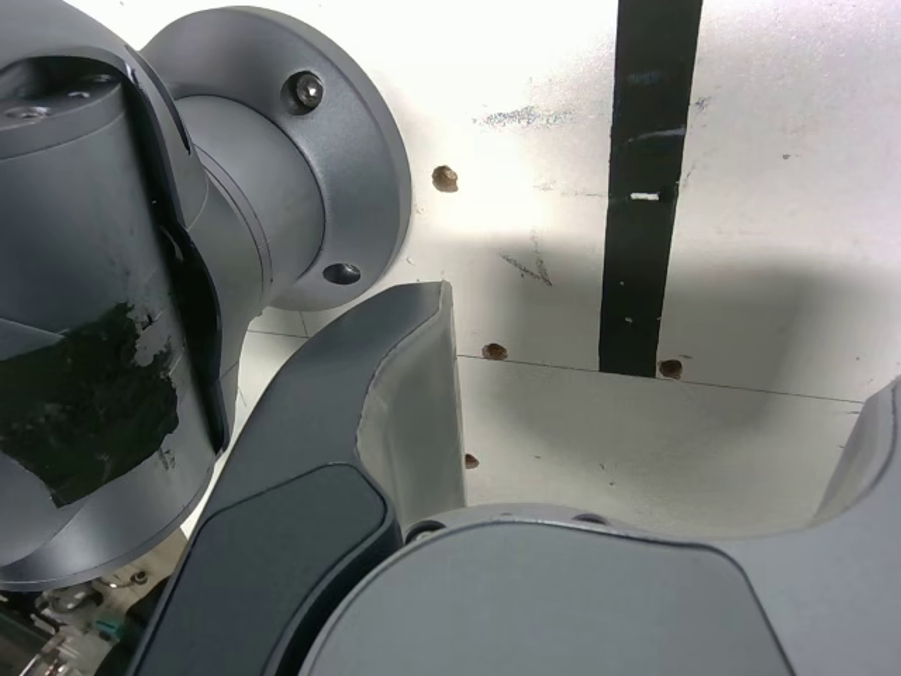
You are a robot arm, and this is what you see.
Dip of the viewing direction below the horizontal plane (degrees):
51
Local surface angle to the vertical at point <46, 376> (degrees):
17
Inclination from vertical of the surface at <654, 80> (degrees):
89
